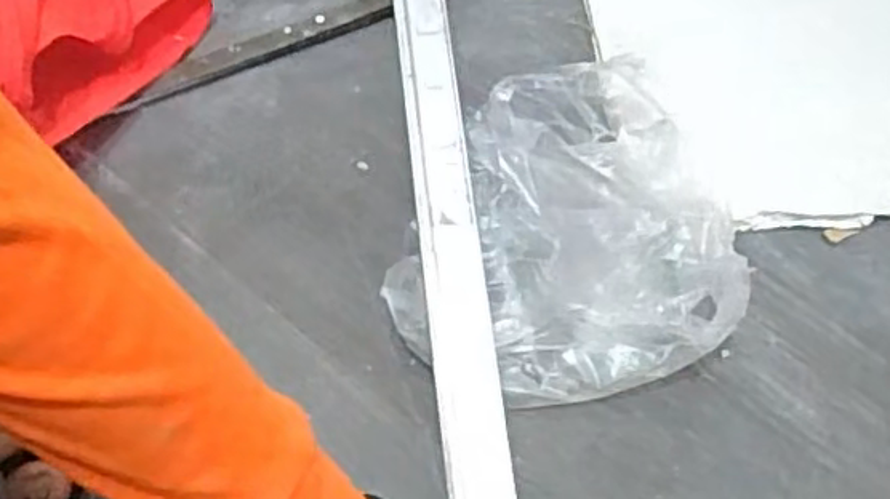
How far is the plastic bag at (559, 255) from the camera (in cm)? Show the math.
Edge pixels: (382, 280), (750, 278)
Real size ≈ 23.6 cm
Apparent size = sqrt((750 - 382)^2 + (280 - 278)^2) = 368 px
Focal length ≈ 940 px
Depth = focal length * real size / apparent size = 940 * 23.6 / 368 = 60.3 cm
